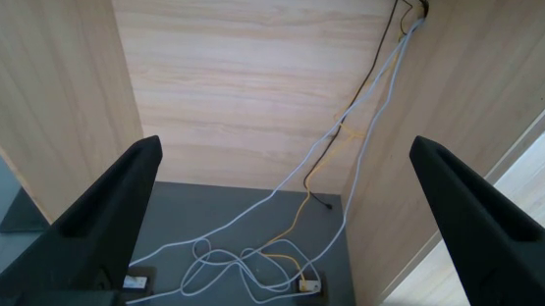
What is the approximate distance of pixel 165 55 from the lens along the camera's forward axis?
2.890ft

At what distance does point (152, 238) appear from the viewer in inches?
42.58

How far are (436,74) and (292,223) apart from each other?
0.678 meters

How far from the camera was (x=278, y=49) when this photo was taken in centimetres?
86.3

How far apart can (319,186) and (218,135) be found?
1.384 ft

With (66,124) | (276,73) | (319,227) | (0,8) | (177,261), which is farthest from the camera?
(319,227)

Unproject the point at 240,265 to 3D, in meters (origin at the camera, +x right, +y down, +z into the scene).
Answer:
(-0.103, 0.361, 1.051)

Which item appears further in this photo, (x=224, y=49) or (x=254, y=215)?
(x=254, y=215)

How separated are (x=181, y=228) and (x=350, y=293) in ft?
1.922

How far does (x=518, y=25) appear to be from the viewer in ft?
1.632

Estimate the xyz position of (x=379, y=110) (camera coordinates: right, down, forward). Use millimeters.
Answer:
(304, -119, 955)

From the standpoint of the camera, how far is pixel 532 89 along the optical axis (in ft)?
1.518

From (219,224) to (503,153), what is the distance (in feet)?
2.821

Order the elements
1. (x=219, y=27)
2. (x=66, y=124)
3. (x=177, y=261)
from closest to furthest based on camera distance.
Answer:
(x=66, y=124)
(x=219, y=27)
(x=177, y=261)

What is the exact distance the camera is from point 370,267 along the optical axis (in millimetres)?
929

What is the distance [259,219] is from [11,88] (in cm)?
81.7

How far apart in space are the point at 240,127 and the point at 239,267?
0.442 metres

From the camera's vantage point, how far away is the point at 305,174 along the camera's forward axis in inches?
46.69

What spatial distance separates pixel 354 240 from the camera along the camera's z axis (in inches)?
41.81

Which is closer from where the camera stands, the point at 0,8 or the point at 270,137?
the point at 0,8

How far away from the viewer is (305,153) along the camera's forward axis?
111.8 centimetres

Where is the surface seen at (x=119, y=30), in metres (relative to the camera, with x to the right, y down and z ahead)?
(-0.386, -0.307, 0.837)
